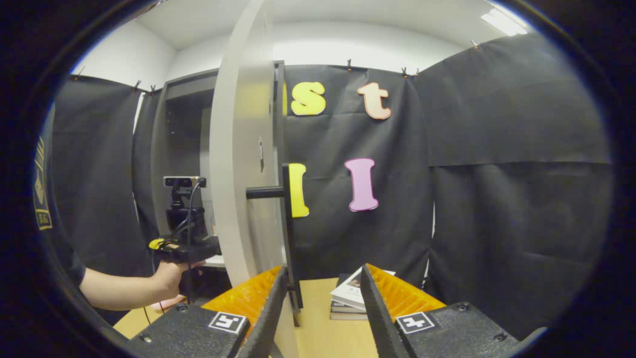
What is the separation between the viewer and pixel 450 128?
2.640 ft

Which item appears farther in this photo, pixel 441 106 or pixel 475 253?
pixel 441 106

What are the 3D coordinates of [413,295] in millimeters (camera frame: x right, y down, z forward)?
(54, 74, 82)

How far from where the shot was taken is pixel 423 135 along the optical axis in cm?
100.1

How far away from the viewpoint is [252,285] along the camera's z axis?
10.6cm

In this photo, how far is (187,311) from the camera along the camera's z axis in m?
0.056

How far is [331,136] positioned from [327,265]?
0.764m

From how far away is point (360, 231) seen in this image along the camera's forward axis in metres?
0.947

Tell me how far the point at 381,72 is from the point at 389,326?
1.347 meters

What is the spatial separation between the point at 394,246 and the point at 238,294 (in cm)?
104.6

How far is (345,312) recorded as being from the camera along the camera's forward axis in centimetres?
51.6

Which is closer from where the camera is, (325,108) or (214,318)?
(214,318)

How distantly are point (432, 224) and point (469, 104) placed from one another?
783mm

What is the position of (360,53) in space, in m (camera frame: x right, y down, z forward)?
(0.275, -0.955, 1.028)

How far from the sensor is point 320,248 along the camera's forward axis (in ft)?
3.006

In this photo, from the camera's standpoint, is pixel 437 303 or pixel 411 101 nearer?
pixel 437 303

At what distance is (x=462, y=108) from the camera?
710mm

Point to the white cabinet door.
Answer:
(241,182)

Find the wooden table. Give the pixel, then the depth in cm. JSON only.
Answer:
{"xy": [326, 341], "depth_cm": 40.7}
